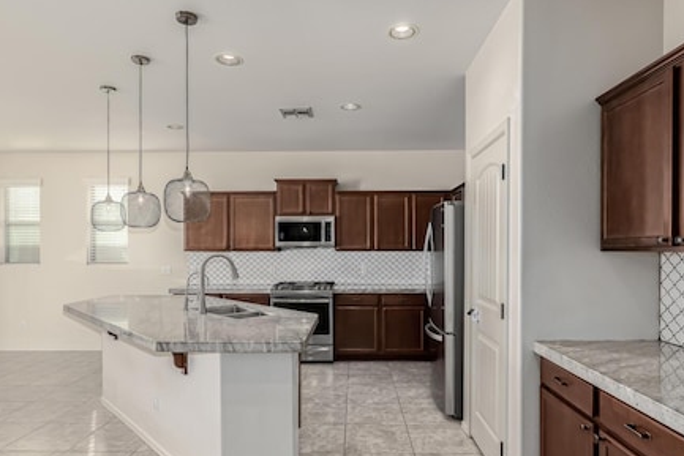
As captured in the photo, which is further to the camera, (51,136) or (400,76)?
(51,136)

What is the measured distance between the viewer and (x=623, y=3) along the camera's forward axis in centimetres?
249

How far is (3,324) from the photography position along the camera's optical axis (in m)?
6.49

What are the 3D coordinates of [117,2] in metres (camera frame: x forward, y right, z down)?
(2.67, -1.20, -1.20)

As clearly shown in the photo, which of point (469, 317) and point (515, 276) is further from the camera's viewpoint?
point (469, 317)

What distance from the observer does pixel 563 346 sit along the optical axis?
2245 millimetres

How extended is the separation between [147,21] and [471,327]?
2830 millimetres

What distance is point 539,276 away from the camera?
7.84 feet

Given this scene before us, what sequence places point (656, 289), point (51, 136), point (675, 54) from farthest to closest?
point (51, 136) → point (656, 289) → point (675, 54)

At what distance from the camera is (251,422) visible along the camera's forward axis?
8.04ft

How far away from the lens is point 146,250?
21.5 feet

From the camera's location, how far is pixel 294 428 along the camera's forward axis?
2468 millimetres

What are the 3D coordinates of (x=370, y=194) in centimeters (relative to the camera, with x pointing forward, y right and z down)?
(615, 36, -41)

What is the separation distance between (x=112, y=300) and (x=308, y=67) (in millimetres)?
2719

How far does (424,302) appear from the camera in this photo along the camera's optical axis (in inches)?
230

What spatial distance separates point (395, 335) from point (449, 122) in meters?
2.56

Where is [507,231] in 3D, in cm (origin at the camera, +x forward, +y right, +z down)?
(258, 89, 2)

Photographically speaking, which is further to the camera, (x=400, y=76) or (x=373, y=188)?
(x=373, y=188)

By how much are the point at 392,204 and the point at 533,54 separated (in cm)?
372

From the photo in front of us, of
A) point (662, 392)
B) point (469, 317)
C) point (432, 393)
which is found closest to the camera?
point (662, 392)

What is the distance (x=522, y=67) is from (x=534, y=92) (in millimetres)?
143

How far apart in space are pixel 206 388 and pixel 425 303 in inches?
143

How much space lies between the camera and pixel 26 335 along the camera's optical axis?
6.47m
